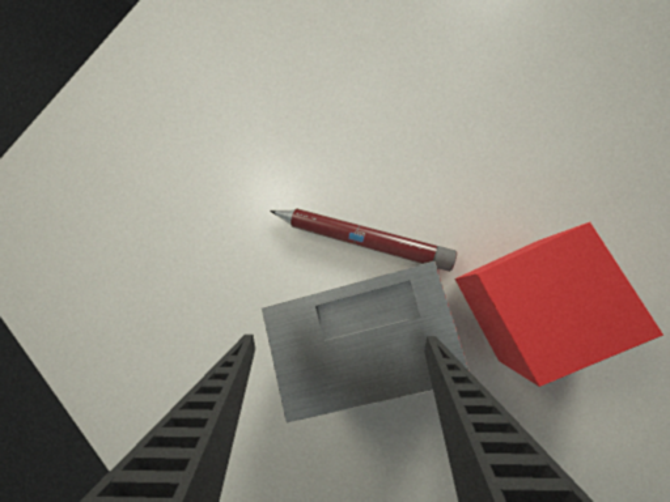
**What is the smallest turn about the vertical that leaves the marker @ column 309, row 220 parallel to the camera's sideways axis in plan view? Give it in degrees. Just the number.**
17

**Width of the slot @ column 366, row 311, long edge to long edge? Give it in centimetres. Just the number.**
2

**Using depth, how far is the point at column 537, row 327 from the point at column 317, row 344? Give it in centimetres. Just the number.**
11

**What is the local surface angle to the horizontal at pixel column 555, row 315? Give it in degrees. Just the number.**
0

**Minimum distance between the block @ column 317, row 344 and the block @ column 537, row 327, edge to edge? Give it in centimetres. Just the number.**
2

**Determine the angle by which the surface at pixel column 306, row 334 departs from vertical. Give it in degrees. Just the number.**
90

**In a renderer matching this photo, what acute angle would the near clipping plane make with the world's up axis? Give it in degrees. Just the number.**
78

